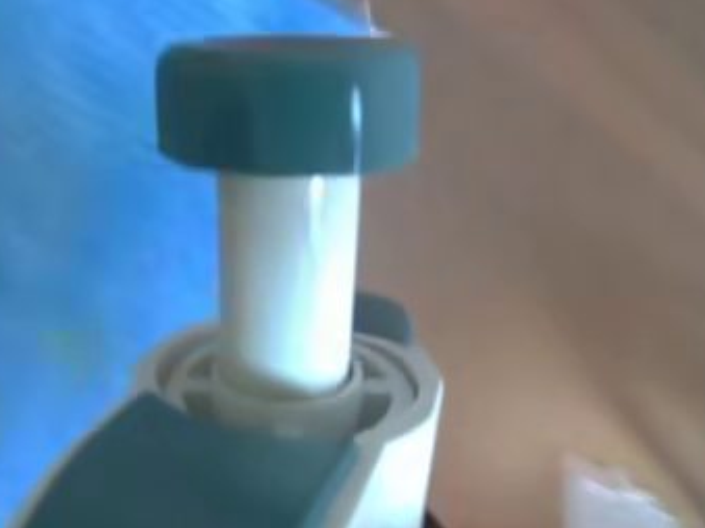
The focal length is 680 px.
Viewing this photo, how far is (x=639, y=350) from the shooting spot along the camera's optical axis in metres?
0.51

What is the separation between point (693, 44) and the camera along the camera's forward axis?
466 millimetres

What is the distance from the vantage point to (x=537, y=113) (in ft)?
1.35

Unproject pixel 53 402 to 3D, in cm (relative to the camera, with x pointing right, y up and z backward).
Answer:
(-13.7, -6.3, -29.2)

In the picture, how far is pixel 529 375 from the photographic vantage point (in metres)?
0.45

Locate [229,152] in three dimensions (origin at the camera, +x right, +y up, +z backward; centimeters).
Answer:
(-1.1, 1.0, -6.1)

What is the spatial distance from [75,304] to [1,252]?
40 millimetres

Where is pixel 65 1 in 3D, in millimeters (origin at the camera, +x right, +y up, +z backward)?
(-117, 108, -262)

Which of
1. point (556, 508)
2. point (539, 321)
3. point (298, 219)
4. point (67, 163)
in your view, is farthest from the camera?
point (556, 508)

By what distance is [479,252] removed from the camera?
0.41m

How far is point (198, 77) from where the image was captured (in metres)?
0.06

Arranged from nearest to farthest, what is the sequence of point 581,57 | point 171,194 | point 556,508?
point 171,194
point 581,57
point 556,508

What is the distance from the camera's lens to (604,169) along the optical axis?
44.9 cm

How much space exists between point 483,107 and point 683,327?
0.827ft

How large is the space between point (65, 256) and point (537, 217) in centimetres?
27.8

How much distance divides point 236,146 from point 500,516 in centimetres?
45.8

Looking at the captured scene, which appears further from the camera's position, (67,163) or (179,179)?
(179,179)

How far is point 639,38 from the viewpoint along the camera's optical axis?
1.446 feet

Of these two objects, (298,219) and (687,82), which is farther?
(687,82)

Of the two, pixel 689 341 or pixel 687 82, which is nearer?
pixel 687 82

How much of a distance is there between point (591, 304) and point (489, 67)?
0.18m

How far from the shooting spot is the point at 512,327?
436 mm

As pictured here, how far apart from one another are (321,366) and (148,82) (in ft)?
0.82
